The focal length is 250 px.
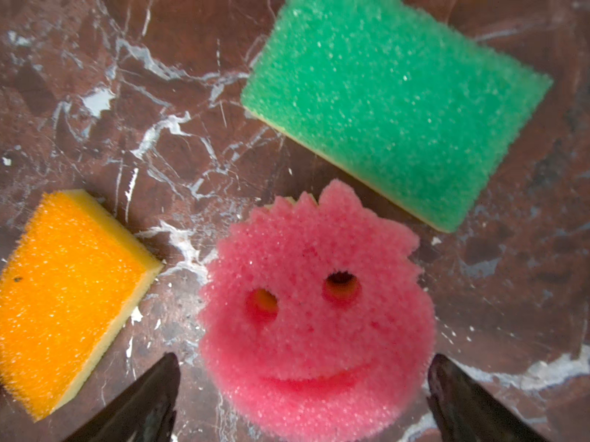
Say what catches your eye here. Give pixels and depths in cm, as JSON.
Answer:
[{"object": "green sponge", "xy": [392, 103], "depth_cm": 10.8}, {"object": "pink smiley sponge", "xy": [316, 306], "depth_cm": 10.2}]

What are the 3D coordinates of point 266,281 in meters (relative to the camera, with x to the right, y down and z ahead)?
(-0.012, 0.024, 0.105)

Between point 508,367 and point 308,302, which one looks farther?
point 508,367

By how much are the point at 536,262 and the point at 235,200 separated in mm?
160

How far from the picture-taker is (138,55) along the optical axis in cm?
14.9

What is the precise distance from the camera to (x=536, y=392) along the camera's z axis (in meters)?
0.12

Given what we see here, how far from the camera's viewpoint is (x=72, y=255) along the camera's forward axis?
0.14 m

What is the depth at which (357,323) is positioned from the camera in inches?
3.92

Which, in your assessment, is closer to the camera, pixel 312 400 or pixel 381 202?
pixel 312 400

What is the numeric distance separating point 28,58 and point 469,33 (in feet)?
0.84

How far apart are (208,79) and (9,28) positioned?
0.452ft

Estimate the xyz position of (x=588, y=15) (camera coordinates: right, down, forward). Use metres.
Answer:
(0.134, -0.087, 0.110)

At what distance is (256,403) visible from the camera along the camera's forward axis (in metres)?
0.11

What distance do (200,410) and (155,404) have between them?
9.7 centimetres

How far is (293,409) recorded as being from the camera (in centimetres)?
10.6

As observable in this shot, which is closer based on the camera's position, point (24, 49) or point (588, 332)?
point (588, 332)

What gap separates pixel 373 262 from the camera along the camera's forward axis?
9.8cm

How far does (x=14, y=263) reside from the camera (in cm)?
15.0
